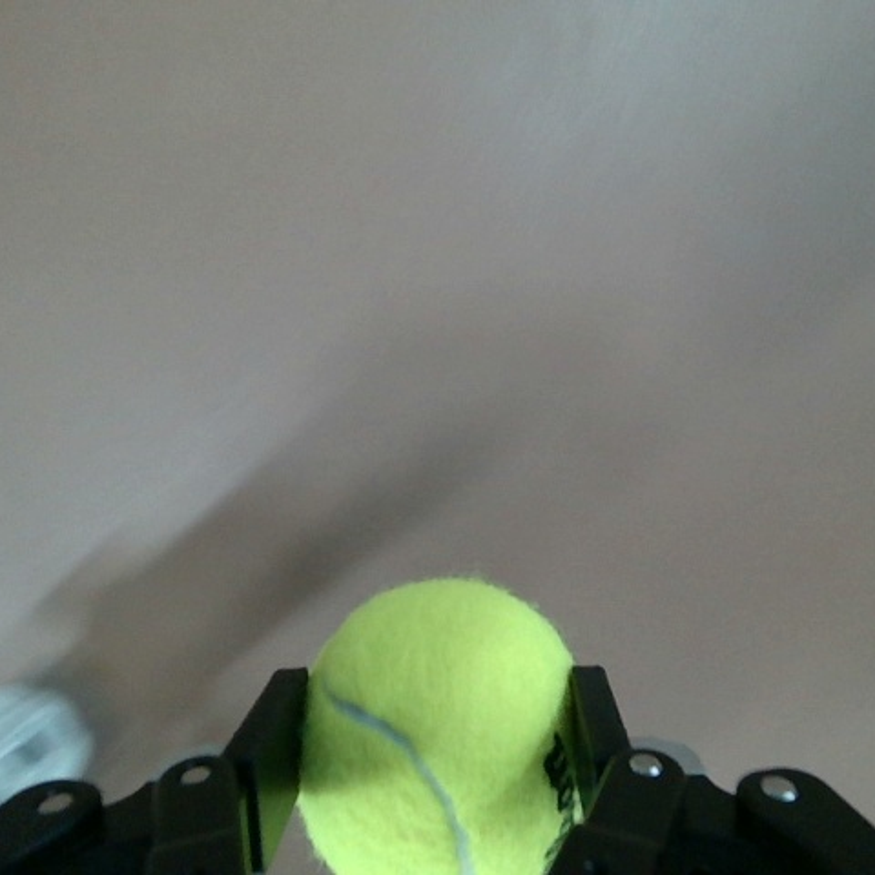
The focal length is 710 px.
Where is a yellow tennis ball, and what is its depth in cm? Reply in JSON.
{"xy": [438, 684], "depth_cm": 12.6}
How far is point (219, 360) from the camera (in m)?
0.377
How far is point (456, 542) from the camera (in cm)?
40.2
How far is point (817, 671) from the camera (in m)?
0.416
